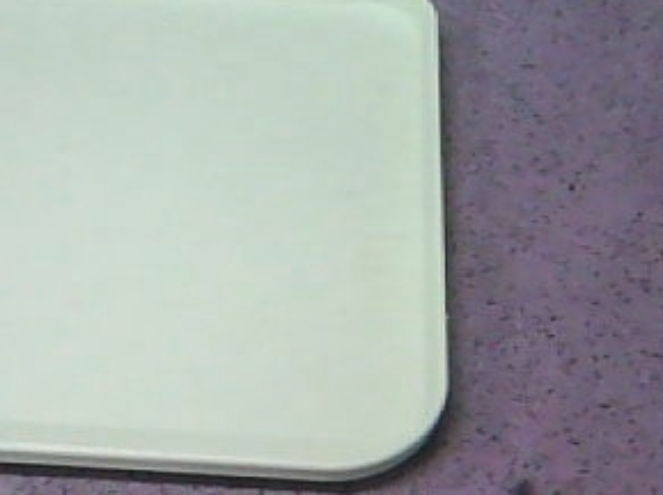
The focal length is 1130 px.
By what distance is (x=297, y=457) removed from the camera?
0.31 metres

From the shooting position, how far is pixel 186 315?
35.5 centimetres

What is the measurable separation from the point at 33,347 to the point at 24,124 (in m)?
0.11

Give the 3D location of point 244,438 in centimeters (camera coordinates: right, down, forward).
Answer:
(-2.5, 5.5, 32.1)

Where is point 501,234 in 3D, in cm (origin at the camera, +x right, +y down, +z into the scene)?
(5.9, -0.4, 39.1)

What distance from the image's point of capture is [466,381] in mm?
342

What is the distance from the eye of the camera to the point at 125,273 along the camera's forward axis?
0.37 meters

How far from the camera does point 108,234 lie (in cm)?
38.0

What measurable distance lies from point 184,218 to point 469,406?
12.0 cm

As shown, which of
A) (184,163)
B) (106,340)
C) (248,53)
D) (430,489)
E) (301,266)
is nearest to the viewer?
(430,489)

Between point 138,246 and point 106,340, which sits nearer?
point 106,340

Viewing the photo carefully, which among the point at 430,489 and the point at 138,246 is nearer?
the point at 430,489

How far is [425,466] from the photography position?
318mm

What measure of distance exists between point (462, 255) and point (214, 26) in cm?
16.4

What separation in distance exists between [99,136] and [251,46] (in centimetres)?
8.2

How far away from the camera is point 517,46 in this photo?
478 mm

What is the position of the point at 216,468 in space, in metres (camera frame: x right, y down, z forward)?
(-0.031, 0.061, 0.307)

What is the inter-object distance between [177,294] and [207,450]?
2.49 inches

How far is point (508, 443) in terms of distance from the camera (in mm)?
325

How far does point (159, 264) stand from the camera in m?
0.37

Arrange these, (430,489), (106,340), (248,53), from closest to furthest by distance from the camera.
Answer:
(430,489) < (106,340) < (248,53)

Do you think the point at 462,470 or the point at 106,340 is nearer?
the point at 462,470

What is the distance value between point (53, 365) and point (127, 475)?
46mm
